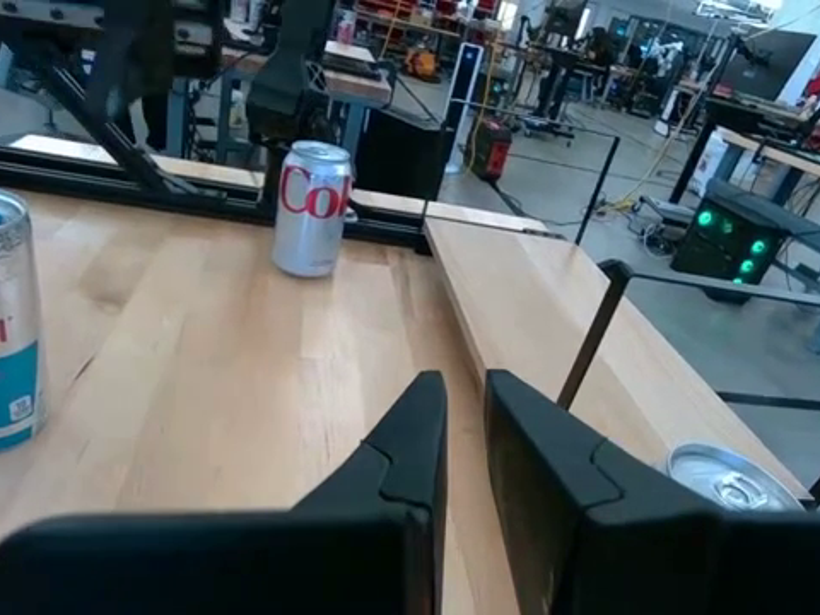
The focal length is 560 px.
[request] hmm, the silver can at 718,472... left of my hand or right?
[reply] right
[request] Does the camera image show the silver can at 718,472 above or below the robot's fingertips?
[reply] below
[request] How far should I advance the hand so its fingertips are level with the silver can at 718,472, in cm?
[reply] 9.2 cm
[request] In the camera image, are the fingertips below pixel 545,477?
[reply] no
